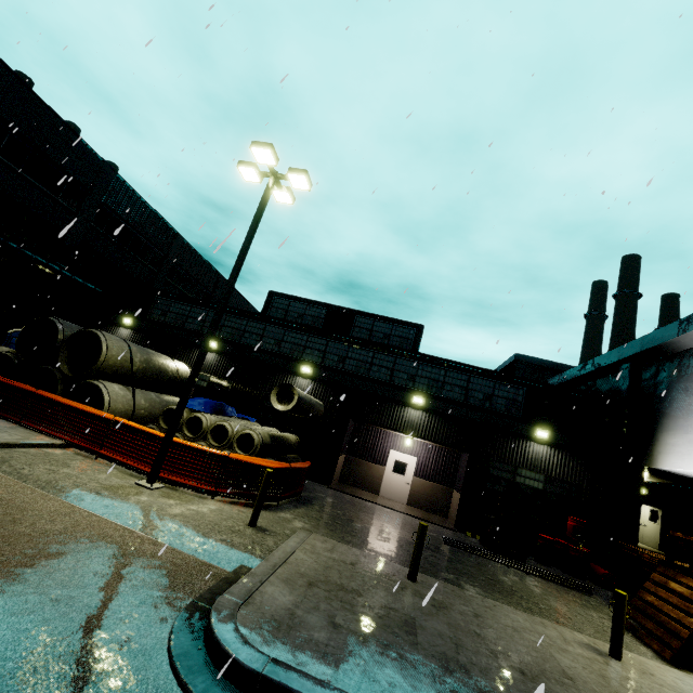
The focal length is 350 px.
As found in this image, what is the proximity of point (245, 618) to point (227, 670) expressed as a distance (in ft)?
2.55

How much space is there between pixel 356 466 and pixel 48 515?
1474 centimetres

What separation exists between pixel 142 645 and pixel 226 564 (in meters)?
2.49

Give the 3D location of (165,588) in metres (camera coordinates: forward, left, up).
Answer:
(5.11, 2.67, -3.57)

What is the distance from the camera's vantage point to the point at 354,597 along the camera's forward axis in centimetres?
604

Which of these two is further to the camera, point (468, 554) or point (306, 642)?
point (468, 554)

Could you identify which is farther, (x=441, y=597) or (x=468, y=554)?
(x=468, y=554)

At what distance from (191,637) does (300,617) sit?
147cm

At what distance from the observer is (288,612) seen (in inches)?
196

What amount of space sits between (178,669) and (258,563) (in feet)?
9.78

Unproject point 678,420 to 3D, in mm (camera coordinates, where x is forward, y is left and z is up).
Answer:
(14039, -13447, -3005)

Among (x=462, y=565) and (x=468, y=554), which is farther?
(x=468, y=554)

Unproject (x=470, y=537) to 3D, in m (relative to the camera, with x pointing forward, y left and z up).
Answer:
(15.25, -5.46, -8.41)

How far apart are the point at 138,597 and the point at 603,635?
33.9 feet

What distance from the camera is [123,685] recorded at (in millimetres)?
3367

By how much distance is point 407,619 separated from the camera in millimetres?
5809

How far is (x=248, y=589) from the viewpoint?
5195mm

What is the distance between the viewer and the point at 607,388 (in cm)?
1970

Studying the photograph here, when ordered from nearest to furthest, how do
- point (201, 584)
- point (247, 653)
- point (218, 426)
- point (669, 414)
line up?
point (247, 653) → point (201, 584) → point (218, 426) → point (669, 414)

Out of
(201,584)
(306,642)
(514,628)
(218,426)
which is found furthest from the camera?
(218,426)

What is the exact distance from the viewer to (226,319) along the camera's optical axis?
68.2 feet

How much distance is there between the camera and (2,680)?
307 cm

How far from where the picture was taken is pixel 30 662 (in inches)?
131
